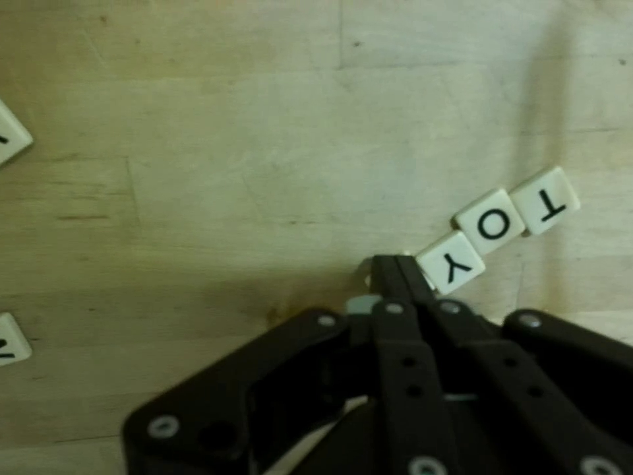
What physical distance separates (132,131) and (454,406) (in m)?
0.120

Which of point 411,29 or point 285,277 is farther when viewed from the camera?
point 285,277

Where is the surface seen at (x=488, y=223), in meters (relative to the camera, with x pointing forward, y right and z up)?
(0.167, 0.059, 0.005)

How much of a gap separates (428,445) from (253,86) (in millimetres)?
113

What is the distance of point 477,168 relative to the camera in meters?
0.164

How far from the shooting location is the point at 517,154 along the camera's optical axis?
16.3cm

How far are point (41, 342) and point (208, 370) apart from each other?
10.9 centimetres

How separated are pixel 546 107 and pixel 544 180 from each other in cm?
2.4

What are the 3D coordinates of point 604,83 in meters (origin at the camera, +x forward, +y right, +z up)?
(0.156, 0.091, 0.049)

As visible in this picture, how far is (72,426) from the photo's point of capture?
191 mm

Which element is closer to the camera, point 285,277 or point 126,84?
point 126,84

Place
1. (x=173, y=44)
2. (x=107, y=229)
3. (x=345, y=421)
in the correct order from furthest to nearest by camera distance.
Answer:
(x=107, y=229) → (x=173, y=44) → (x=345, y=421)

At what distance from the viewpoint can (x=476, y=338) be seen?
0.110 metres

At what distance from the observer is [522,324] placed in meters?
0.119

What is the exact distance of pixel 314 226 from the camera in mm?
167

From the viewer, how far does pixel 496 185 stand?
166mm

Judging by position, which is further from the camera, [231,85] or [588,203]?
[588,203]

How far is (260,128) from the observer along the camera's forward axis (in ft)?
0.501

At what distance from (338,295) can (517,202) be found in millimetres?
70

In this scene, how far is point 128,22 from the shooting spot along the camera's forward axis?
13.8 cm

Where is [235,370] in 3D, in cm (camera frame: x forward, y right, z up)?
(10.0, -1.7, -2.8)

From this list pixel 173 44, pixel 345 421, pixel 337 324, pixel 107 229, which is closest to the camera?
pixel 345 421
